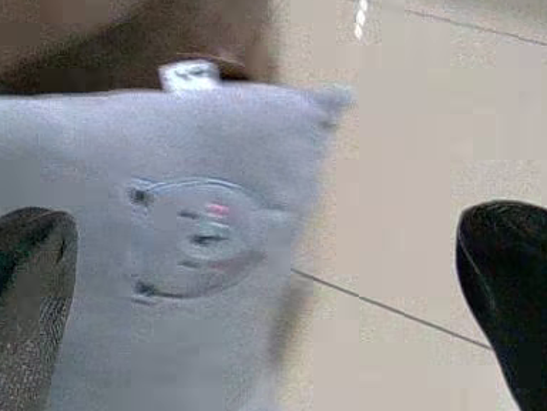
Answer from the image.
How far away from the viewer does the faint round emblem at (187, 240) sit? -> 33.5 centimeters
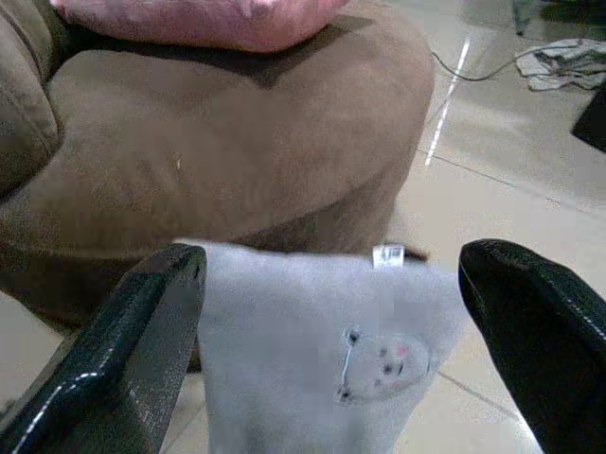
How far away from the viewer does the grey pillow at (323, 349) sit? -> 33.4 centimeters
